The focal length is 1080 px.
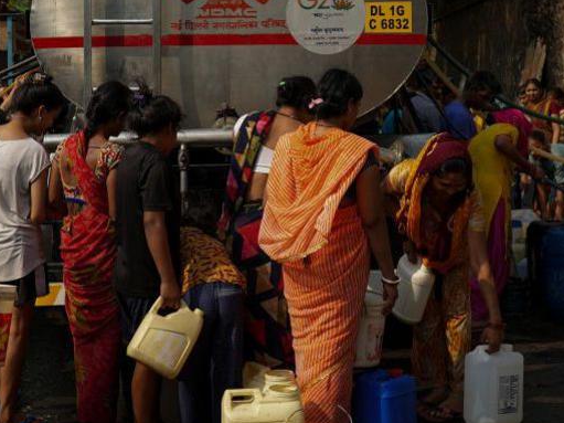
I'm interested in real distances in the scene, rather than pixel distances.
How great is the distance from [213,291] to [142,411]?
0.66m

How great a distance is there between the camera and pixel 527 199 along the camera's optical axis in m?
12.6

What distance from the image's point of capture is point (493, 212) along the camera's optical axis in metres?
6.58

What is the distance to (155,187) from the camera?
4.65 meters

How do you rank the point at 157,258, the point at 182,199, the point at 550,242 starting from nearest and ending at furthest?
1. the point at 157,258
2. the point at 182,199
3. the point at 550,242

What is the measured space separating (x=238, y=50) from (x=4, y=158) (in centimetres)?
193

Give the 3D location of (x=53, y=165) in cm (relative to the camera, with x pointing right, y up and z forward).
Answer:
(-110, 22, 517)

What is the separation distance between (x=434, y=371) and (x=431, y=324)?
261 millimetres

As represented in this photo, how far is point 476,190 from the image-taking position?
5.32 m

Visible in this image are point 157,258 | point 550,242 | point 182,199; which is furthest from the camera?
point 550,242

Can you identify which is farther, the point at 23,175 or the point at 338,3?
the point at 338,3

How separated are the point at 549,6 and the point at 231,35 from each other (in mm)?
15011

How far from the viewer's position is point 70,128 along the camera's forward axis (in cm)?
763

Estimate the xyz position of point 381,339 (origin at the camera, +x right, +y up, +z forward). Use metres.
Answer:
(0.47, -0.60, 5.12)

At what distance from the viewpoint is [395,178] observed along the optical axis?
5.29 meters

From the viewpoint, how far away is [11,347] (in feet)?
17.3

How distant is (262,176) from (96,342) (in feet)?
3.68

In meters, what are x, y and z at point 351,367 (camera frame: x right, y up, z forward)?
(0.30, -0.68, 4.73)

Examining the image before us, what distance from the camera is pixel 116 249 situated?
4925 millimetres

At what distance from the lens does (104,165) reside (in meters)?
4.87

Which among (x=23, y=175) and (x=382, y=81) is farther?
(x=382, y=81)

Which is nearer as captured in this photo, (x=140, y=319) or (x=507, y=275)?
(x=140, y=319)

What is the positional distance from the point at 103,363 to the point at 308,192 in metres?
1.32
